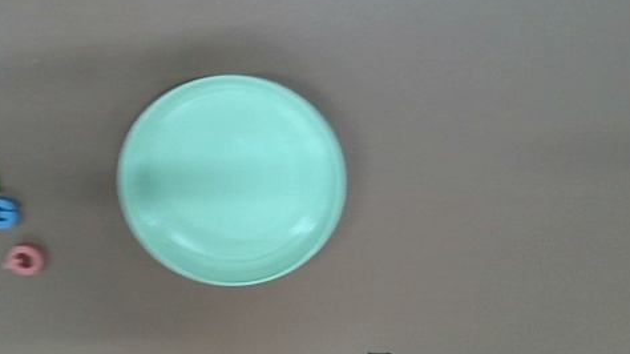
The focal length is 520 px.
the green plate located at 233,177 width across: 20.0 cm
